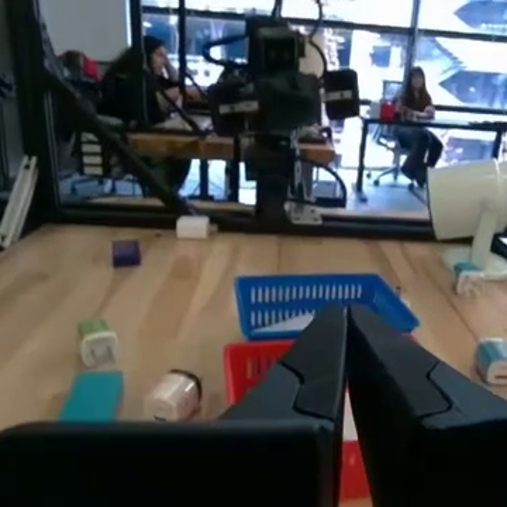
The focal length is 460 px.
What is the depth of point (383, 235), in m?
0.780
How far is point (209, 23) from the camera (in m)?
3.808
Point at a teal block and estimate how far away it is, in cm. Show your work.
Position in the image: (97, 386)
Edge pixels: (68, 397), (121, 397)
Apparent span = 121 - 68 = 53 px
True span ≈ 3.8 cm
Distance = focal length × true span / apparent span = 460 × 3.8 / 53 = 33.0 cm
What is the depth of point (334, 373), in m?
0.071
